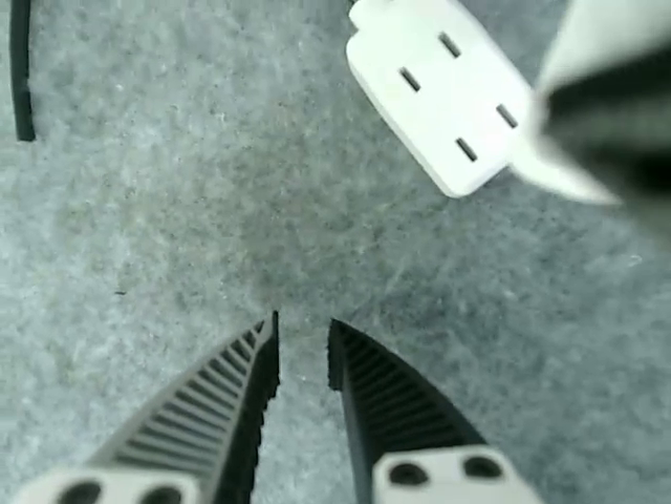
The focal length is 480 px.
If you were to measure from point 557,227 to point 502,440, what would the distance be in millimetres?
57

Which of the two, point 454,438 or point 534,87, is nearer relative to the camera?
point 454,438

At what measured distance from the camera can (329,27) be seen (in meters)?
0.124

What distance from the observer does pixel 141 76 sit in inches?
5.25

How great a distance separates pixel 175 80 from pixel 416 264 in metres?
0.083

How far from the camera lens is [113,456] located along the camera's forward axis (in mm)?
76

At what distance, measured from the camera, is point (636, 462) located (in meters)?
0.121

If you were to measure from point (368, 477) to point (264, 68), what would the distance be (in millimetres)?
102

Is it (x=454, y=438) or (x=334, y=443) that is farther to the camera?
(x=334, y=443)

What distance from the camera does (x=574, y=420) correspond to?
0.122 metres

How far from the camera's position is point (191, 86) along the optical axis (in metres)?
0.132

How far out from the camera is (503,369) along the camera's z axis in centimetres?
12.4

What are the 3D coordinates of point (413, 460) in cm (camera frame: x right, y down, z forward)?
(1.3, 3.2, 7.2)

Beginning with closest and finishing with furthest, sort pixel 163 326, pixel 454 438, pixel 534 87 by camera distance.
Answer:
pixel 454 438, pixel 534 87, pixel 163 326

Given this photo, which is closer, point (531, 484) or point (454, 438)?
point (454, 438)

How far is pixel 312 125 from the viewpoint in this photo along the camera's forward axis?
127mm

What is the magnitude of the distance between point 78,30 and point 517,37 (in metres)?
0.119

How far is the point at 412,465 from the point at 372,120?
0.277 feet

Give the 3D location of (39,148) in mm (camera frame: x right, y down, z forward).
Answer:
(-84, -29, 140)

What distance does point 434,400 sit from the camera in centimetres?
8.9

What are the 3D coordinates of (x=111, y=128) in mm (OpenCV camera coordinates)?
(-61, -34, 136)

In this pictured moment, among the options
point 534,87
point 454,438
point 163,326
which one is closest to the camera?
point 454,438

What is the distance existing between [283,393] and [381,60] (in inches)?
3.54
